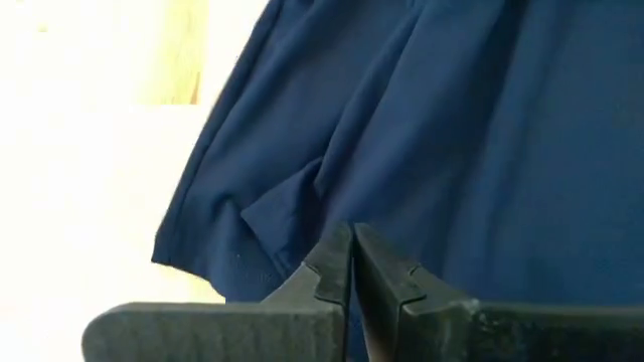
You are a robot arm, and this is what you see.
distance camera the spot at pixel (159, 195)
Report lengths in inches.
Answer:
roughly 6.7 in
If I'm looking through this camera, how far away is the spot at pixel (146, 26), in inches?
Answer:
roughly 7.2 in
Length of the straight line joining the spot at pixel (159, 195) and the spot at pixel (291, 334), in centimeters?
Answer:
roughly 15.8 cm
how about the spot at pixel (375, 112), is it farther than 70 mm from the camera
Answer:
yep
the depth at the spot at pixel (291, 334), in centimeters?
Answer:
roughly 3.5 cm
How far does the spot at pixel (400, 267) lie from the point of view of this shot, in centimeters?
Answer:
roughly 7.3 cm
